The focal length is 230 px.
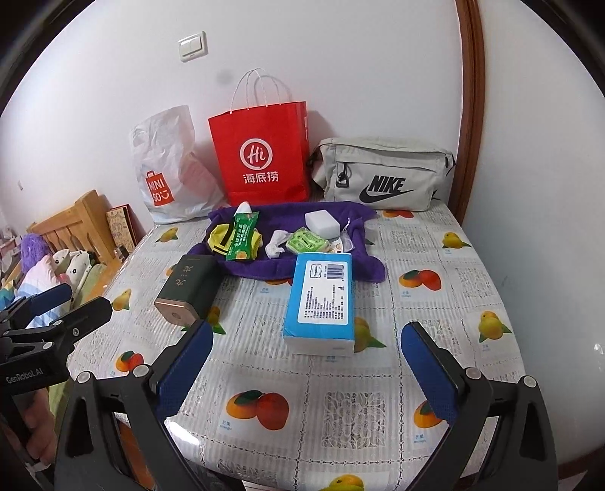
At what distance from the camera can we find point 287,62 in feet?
1.532

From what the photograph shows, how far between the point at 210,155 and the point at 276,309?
1.846 feet

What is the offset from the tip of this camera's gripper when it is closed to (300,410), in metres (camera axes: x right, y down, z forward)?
(-0.010, 0.160, 0.121)

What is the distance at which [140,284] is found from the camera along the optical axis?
0.434 meters

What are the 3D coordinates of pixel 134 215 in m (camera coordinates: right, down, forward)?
(-0.761, -0.183, 0.810)

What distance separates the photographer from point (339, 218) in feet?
1.751

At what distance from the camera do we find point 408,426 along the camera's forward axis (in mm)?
216

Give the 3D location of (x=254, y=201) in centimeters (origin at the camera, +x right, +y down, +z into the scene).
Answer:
(-14.7, -15.5, 62.6)

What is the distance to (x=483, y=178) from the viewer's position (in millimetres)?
524

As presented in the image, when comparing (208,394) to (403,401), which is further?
(208,394)

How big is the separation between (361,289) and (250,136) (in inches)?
17.08

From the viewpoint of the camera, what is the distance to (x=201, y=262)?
1.260 ft

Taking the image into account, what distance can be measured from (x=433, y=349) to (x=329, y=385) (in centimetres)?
23.4

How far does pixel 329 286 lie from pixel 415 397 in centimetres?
20.3

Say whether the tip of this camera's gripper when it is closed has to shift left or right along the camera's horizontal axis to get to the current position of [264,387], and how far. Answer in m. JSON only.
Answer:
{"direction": "left", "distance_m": 0.059}

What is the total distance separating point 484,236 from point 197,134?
0.945 meters

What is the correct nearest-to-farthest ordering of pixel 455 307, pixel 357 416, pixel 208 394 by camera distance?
pixel 357 416, pixel 208 394, pixel 455 307

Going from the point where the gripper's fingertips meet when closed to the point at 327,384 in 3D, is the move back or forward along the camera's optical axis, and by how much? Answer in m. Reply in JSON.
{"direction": "forward", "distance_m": 0.145}

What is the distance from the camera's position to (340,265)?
35.8 cm

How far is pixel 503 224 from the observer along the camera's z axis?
0.459 meters

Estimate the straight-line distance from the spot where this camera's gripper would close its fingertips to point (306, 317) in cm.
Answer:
16.8

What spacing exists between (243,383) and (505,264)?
664 millimetres

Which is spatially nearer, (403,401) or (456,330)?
(403,401)

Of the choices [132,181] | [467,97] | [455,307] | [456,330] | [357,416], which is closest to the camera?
[357,416]

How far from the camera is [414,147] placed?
50.5cm

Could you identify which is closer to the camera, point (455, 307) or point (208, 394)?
point (208, 394)

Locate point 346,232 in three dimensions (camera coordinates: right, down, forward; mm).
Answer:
(81, -51, 481)
